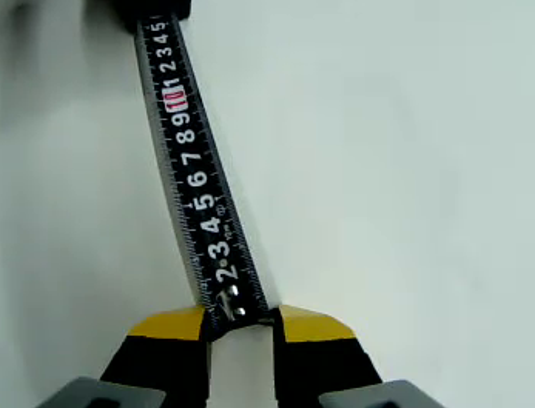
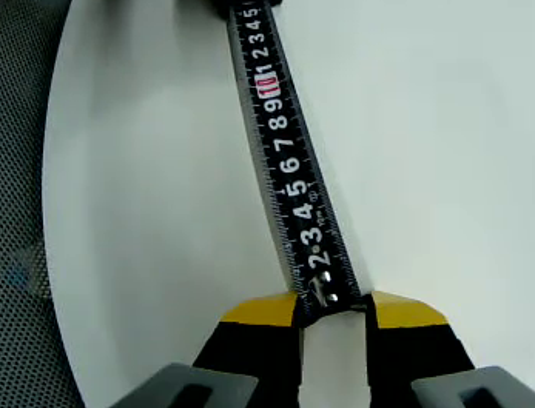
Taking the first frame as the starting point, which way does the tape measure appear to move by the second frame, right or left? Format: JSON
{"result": "right"}
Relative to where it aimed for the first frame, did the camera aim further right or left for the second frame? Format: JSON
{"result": "left"}
